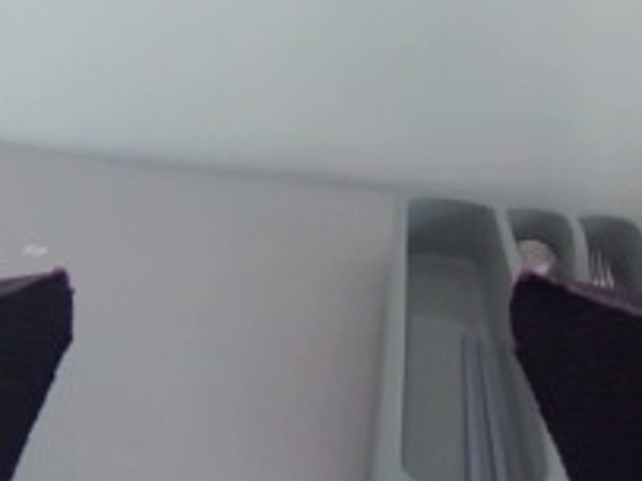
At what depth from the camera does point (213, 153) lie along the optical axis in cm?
81.6

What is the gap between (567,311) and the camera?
0.09 metres

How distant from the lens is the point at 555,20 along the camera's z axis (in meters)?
0.75

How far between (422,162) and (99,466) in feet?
1.84

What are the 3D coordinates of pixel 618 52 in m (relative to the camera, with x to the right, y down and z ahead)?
(0.346, -0.206, 0.762)

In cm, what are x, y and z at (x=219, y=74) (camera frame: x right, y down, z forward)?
(-11.3, -18.4, 78.2)

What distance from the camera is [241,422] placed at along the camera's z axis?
1.301ft

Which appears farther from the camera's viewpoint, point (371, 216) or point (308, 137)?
point (308, 137)

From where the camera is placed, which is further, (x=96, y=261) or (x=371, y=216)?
(x=371, y=216)

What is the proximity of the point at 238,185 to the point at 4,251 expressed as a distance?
29.1cm

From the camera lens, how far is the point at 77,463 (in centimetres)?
34.2

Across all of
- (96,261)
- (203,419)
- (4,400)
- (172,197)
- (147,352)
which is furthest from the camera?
(172,197)

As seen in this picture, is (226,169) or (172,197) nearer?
(172,197)

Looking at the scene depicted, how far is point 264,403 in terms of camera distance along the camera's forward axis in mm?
414

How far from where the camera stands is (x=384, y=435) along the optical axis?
338 mm

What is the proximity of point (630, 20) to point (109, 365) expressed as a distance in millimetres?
666

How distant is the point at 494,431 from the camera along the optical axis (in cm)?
39.5

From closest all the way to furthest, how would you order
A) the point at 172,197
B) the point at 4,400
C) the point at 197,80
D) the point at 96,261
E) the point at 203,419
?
1. the point at 4,400
2. the point at 203,419
3. the point at 96,261
4. the point at 172,197
5. the point at 197,80

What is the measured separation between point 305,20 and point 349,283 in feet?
1.08

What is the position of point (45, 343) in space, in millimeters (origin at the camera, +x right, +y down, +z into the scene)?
(-37, 15, 94)

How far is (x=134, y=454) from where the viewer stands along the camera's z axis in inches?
14.03

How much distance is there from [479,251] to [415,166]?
0.761ft

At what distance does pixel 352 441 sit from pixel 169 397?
10.8 cm
